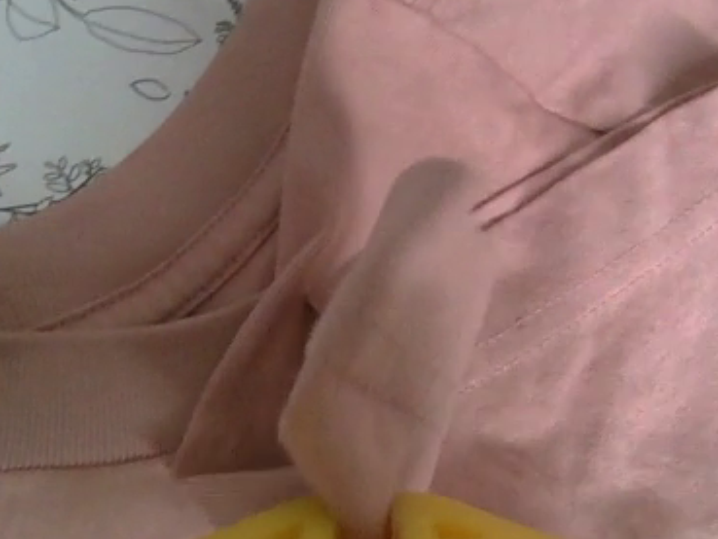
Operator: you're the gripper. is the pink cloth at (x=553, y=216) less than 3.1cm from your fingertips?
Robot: no
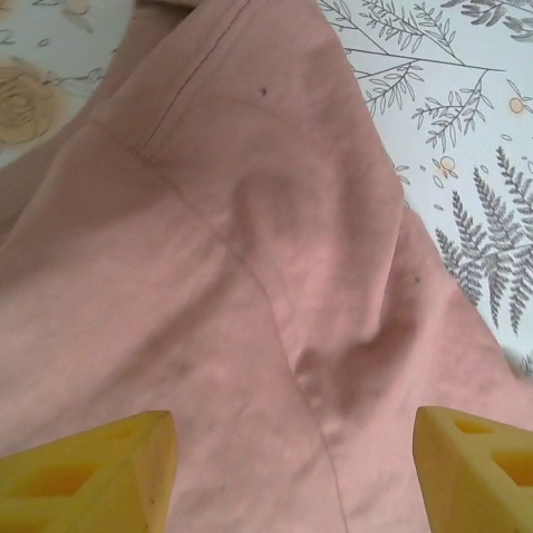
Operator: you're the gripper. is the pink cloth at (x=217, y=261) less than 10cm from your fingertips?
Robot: yes
